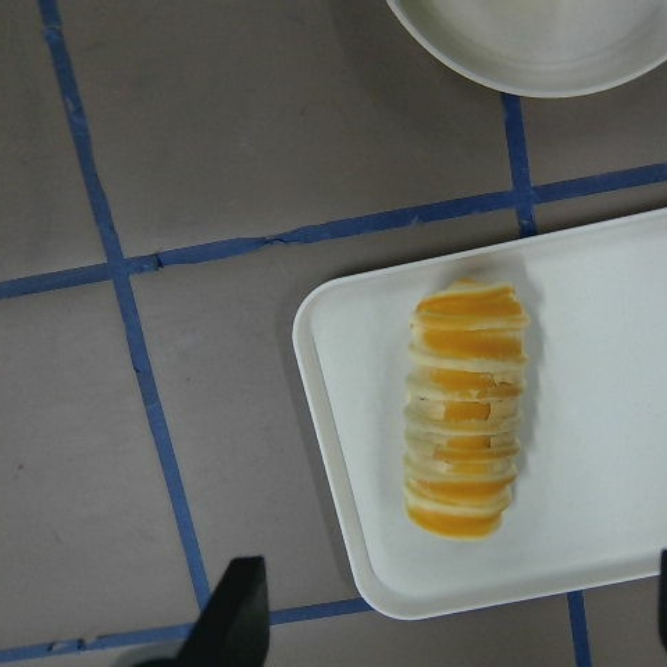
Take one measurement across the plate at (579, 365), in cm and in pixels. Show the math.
Actual size ≈ 22.4 cm
Edges: (551, 234), (625, 579)
Apparent size = √((625 − 551)² + (579 − 234)²) = 353 px
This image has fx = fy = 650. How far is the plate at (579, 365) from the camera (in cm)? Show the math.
Depth = focal length × actual size / apparent size = 650 × 22.4 / 353 = 41.2 cm
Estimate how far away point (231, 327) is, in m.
0.383
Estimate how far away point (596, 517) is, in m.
0.406
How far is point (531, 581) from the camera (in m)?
0.414
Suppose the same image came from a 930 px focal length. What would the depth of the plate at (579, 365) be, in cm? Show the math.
Depth = focal length × actual size / apparent size = 930 × 22.4 / 353 = 59.0 cm
